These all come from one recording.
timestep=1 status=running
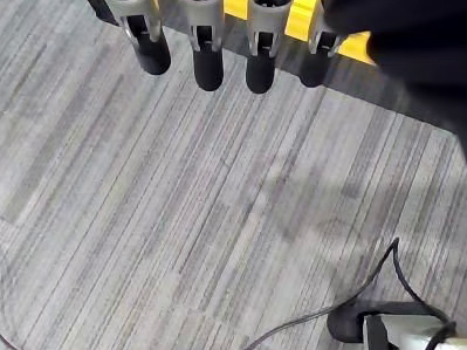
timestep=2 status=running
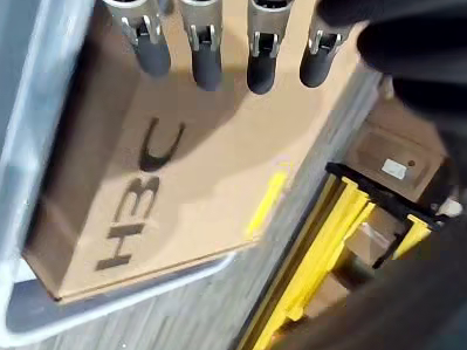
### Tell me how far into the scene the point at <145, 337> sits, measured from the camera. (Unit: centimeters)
About 151.4 centimeters.

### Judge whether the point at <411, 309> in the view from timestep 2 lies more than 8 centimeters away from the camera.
Yes.

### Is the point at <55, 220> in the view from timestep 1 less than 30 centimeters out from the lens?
No.

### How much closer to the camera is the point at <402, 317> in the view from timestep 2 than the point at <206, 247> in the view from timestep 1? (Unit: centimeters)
46.4 centimeters.

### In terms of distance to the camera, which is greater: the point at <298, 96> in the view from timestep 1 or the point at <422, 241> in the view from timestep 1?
The point at <298, 96> in the view from timestep 1.

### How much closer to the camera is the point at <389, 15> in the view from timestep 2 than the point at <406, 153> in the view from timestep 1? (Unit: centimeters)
58.2 centimeters.

